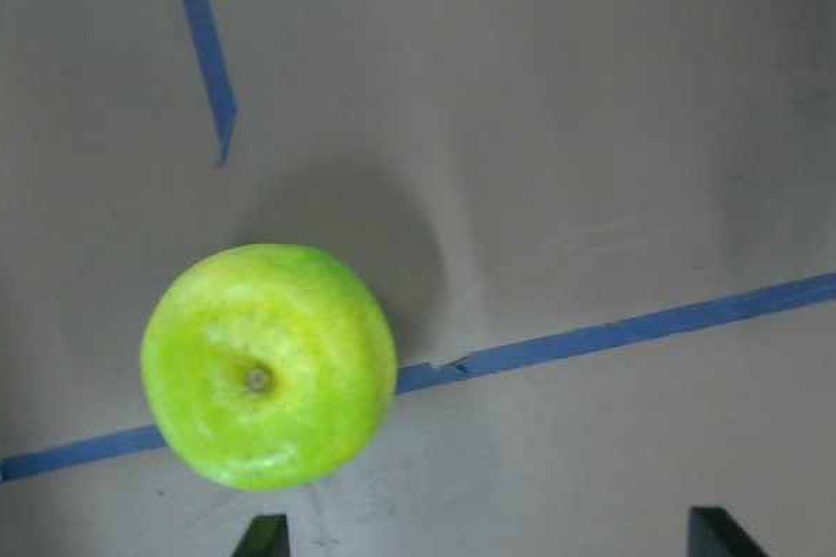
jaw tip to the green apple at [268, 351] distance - 8.5 centimeters
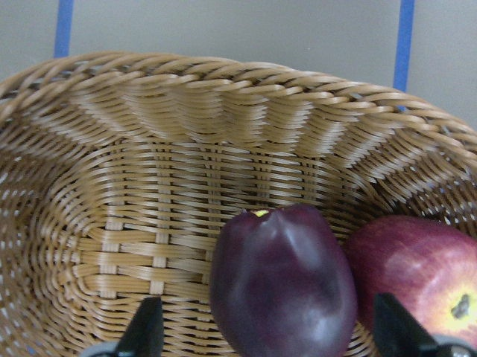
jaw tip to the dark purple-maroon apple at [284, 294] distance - 1.0 centimeters
